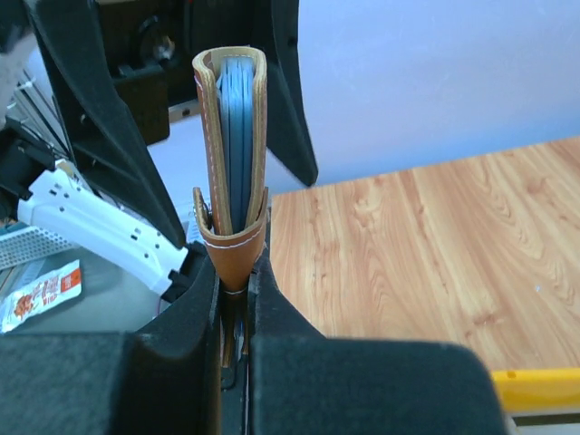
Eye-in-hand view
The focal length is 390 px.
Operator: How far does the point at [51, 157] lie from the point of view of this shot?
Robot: ~428 mm
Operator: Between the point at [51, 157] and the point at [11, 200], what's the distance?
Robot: ~65 mm
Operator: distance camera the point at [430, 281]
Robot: ~559 mm
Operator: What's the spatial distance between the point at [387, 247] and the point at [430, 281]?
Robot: ~85 mm
